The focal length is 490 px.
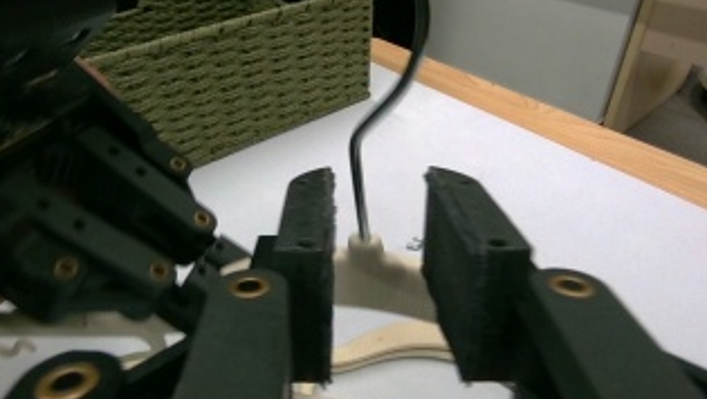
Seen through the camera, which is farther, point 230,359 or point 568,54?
point 568,54

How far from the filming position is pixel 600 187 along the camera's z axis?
1.320 feet

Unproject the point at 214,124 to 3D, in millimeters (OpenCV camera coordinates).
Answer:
(-122, -66, 421)

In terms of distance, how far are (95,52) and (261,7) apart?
21.1cm

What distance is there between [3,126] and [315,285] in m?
0.11

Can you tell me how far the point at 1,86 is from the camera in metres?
0.13

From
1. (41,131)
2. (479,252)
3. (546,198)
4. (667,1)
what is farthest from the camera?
(667,1)

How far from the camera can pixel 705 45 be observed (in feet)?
4.04

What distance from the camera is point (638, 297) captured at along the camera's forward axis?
1.032 ft

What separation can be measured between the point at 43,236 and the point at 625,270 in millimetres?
336

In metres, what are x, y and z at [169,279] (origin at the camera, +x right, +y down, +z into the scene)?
(-0.055, 0.024, 0.146)

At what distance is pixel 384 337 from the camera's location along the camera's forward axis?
11.17 inches

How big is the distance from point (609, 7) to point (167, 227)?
4.857ft

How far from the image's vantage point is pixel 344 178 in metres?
0.42

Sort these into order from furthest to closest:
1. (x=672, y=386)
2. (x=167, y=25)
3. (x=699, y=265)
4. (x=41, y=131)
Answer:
(x=167, y=25)
(x=699, y=265)
(x=41, y=131)
(x=672, y=386)

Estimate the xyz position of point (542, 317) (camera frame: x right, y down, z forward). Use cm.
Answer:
(2.5, 1.6, 6.6)

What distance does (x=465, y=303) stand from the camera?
82 mm

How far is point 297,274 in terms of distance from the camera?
0.252ft

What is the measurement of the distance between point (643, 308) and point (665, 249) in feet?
0.20

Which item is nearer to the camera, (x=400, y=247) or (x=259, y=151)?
(x=400, y=247)

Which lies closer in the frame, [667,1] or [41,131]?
[41,131]

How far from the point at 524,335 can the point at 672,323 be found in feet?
0.93

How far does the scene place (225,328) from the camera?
0.199 feet
